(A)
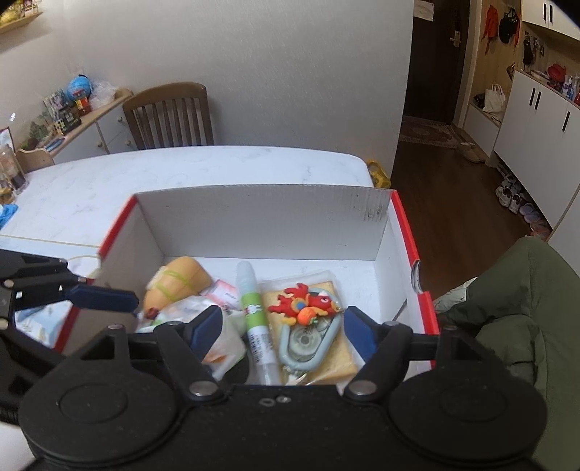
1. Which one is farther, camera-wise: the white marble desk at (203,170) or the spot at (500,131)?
The spot at (500,131).
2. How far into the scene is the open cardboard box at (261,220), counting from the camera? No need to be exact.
28 cm.
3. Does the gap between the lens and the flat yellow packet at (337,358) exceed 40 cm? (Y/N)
N.
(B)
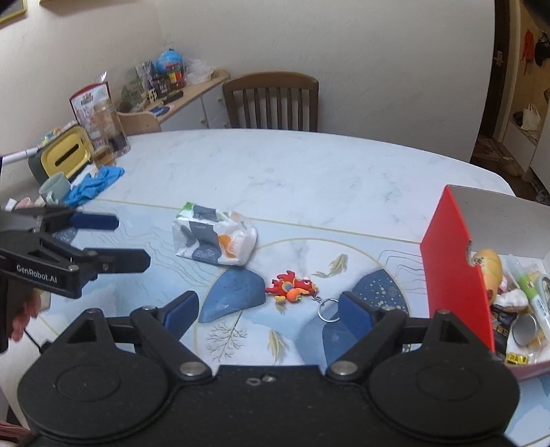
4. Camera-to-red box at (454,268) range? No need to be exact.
20 cm.
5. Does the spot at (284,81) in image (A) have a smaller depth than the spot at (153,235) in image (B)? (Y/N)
N.
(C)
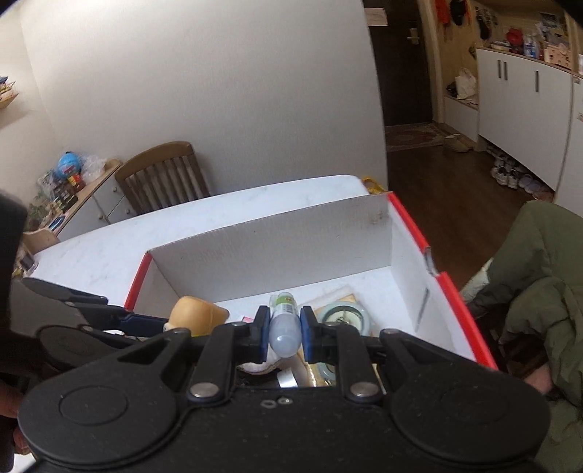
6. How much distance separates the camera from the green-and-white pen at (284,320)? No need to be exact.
12 cm.
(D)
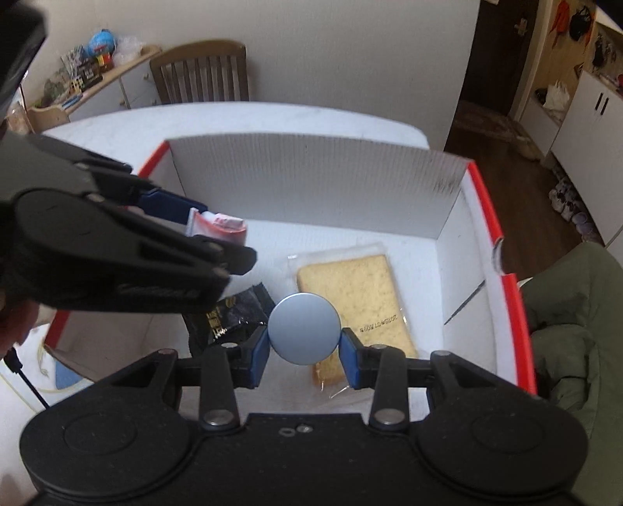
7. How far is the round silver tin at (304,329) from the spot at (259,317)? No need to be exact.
9 cm.
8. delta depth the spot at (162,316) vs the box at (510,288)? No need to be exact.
10 cm.
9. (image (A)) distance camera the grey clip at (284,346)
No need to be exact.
21 cm.
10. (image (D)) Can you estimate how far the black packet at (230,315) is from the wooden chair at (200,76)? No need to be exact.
119 cm.
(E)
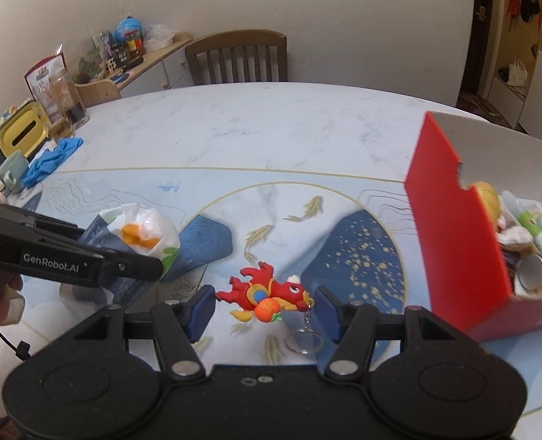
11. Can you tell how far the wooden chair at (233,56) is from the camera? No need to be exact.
102 cm.
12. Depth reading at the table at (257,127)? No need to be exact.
41 cm.
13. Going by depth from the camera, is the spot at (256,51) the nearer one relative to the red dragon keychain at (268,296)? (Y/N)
N.
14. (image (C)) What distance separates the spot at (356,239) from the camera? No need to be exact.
29 cm.
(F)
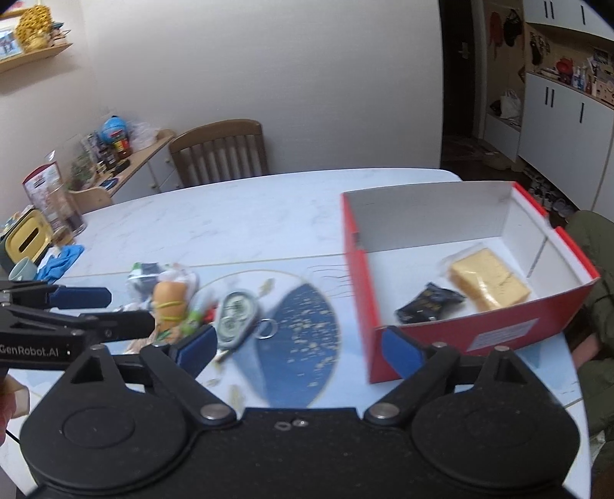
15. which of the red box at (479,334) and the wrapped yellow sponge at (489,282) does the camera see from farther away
The wrapped yellow sponge.
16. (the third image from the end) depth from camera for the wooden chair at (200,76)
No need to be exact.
97 cm.
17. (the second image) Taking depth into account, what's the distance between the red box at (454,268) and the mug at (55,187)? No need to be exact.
75 cm.
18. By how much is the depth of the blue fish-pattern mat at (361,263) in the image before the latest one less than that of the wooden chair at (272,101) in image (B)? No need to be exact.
86 cm.
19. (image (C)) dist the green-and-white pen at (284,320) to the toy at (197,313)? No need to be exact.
10 cm.
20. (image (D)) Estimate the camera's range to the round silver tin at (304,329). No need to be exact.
13 cm.
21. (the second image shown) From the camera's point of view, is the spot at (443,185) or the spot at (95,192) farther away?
The spot at (95,192).
